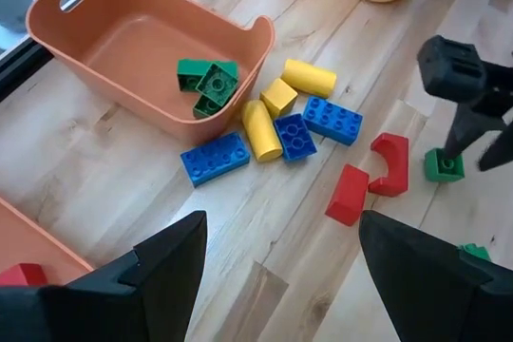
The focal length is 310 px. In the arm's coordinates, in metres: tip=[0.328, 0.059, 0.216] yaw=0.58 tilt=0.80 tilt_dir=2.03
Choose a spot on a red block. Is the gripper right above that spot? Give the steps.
Red block: at (14, 275)
Spot straight below the gripper: (241, 286)
Offset right in the image ≈ -0.187 m
Offset up in the image ≈ 0.004 m
Image right, in the arm's axes = (cos(yaw), sin(yaw)) = (cos(0.58), sin(0.58)) = (0.836, 0.548)
Image up, in the arm's axes = (-sin(yaw), cos(yaw)) = (-0.548, 0.836)
Move = offset right × image right + offset up × image up = -0.187 × (0.836, 0.548) + 0.004 × (-0.548, 0.836) = (-0.159, -0.099) m
Target = tip + move = (0.328, 0.059) + (-0.159, -0.099) = (0.169, -0.040) m
Length of the move = √((-0.159)² + (-0.099)²) = 0.187 m
Lined up (within 0.02 m)? 0.187 ≥ 0.02, so no
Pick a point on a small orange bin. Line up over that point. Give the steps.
Small orange bin: at (91, 57)
Spot straight below the gripper: (241, 286)
Offset right in the image ≈ -0.178 m
Offset up in the image ≈ 0.243 m
Image right, in the arm's axes = (cos(yaw), sin(yaw)) = (cos(0.58), sin(0.58)) = (0.836, 0.548)
Image up, in the arm's axes = (-sin(yaw), cos(yaw)) = (-0.548, 0.836)
Move = offset right × image right + offset up × image up = -0.178 × (0.836, 0.548) + 0.243 × (-0.548, 0.836) = (-0.282, 0.106) m
Target = tip + move = (0.328, 0.059) + (-0.282, 0.106) = (0.046, 0.165) m
Length of the move = √((-0.282)² + 0.106²) = 0.301 m
Lined up before moving (within 0.02 m)? 0.301 ≥ 0.02, so no
